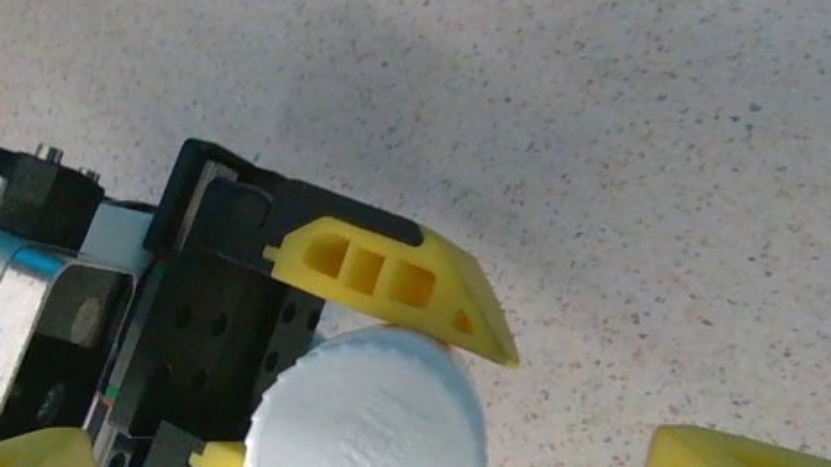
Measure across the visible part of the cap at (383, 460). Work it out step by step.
Actual size ≈ 4.1 cm
Edge pixels: (245, 460), (485, 460)
Size in pixels = 485 - 245 = 240 px
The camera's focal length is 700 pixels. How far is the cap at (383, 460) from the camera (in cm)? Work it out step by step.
Depth = focal length · actual size / size in pixels = 700 · 4.1 / 240 = 12.0 cm
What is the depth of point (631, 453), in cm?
29.4
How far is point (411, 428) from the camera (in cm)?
11.6
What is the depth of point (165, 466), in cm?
17.5
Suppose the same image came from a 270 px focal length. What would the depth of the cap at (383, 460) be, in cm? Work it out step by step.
Depth = focal length · actual size / size in pixels = 270 · 4.1 / 240 = 4.6 cm
